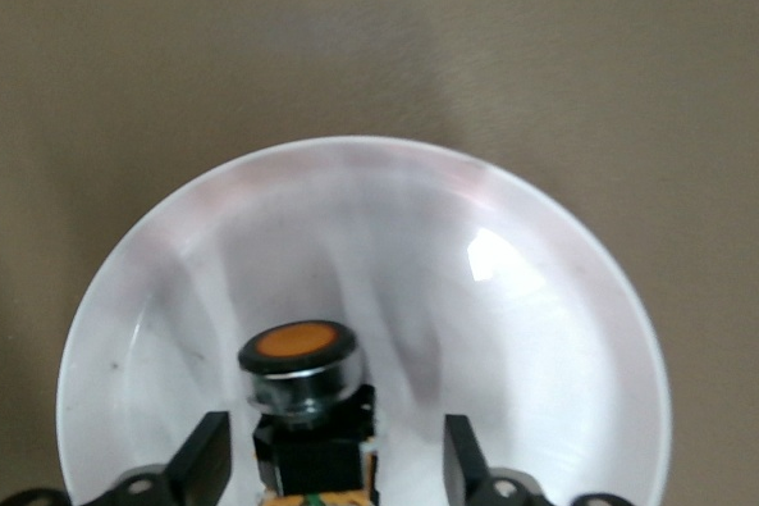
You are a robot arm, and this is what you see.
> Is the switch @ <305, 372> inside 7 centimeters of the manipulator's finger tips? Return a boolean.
true
